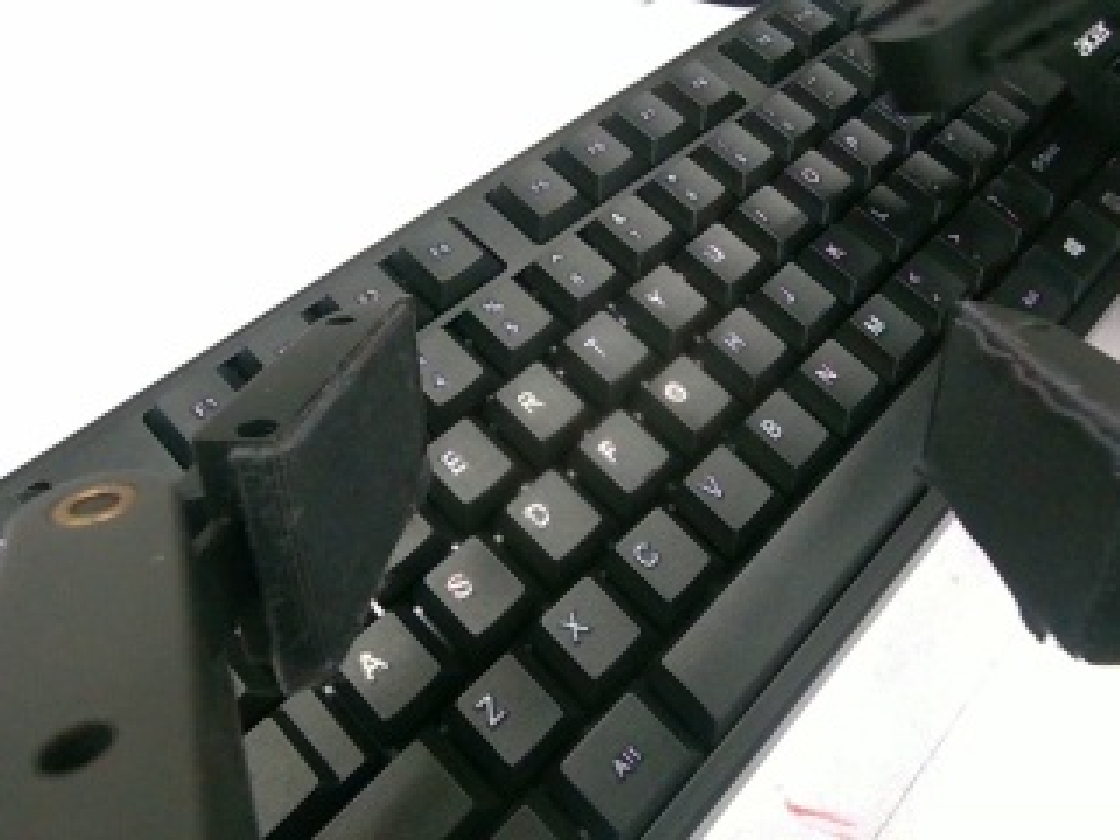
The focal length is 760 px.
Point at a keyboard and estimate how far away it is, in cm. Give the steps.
Position in the image: (684, 285)
Edge pixels: (488, 176), (810, 684)
Span in the image = √((810 − 488)² + (684 − 176)²) = 601 px
Actual span ≈ 13.1 cm
Depth = focal length × actual span / span in the image = 760 × 13.1 / 601 = 16.6 cm
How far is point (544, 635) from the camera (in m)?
0.13
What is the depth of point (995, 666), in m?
0.15
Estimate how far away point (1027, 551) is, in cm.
8.7
